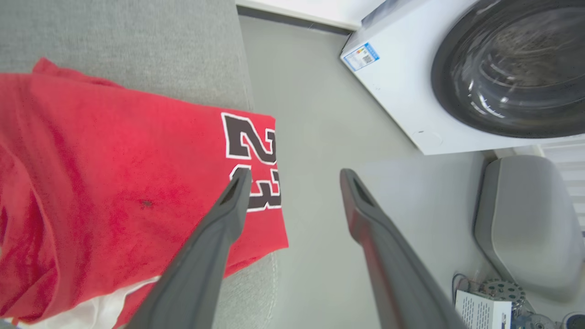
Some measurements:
Prompt: How far off is the spot at pixel (x=386, y=246) from whoever took this picture? Roughly is fine.
Response: approx. 3 inches

Prompt: depth from camera for the spot at pixel (x=131, y=13)
Roughly is fine.
Response: approx. 7 inches

Prompt: Could you estimate how far the spot at pixel (x=183, y=21) is from the camera? Roughly is fine.
Response: approx. 8 inches

